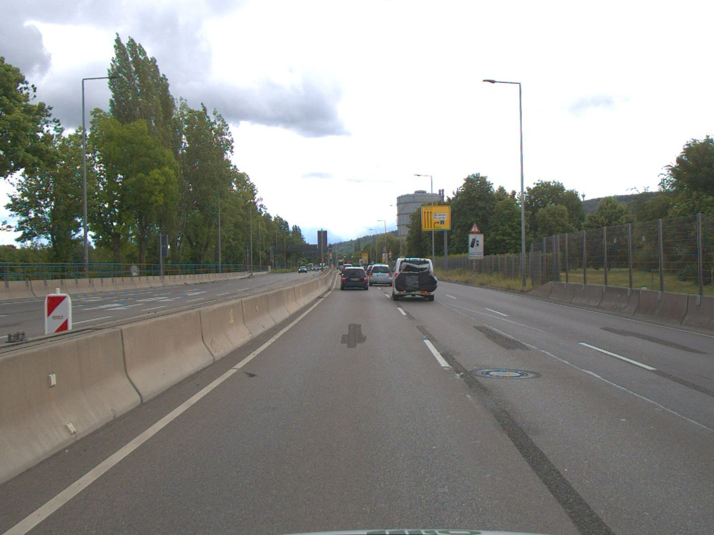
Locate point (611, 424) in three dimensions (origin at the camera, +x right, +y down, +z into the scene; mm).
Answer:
(2558, 1503, 7162)

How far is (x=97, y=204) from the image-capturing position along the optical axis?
5138 cm

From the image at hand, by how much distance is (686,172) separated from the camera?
3613 centimetres

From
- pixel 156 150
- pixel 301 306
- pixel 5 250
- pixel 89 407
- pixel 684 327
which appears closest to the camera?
pixel 89 407

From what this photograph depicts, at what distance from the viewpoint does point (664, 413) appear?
767 centimetres

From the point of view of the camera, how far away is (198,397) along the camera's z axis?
851cm

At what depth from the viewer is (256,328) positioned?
15.6 metres

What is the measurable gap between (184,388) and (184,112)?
241 ft

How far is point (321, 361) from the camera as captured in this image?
11.7 metres

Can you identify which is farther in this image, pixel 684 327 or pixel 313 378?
pixel 684 327

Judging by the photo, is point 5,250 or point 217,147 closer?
point 5,250

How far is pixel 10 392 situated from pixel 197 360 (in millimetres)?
5061

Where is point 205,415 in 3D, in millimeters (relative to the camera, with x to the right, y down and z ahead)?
(-1566, 1454, 7511)

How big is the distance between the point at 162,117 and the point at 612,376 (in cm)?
5885

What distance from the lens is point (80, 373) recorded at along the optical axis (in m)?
6.73

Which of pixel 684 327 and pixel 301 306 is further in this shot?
pixel 301 306

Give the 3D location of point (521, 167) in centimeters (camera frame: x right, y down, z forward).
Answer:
(909, -524, 3938)

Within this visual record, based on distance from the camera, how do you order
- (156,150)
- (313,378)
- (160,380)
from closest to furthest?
(160,380), (313,378), (156,150)

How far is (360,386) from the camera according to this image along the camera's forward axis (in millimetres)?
9244

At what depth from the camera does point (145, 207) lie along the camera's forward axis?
5844cm

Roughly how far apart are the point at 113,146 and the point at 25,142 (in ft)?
73.2

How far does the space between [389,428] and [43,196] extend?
143ft

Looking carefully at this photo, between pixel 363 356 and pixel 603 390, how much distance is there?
14.4ft
